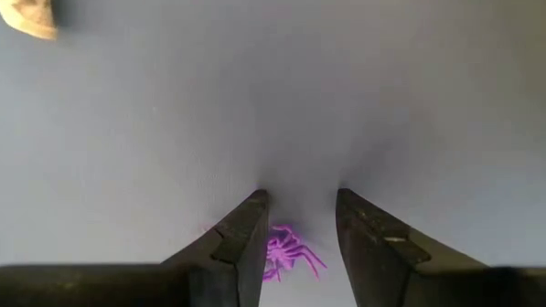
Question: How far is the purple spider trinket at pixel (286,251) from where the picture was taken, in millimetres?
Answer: 109

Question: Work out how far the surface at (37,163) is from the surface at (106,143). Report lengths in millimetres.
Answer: 27

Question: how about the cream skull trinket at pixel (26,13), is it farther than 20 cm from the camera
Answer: nope

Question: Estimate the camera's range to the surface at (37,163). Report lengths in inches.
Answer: 4.0

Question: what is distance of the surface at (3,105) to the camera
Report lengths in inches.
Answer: 3.6

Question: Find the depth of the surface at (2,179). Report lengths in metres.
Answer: 0.104

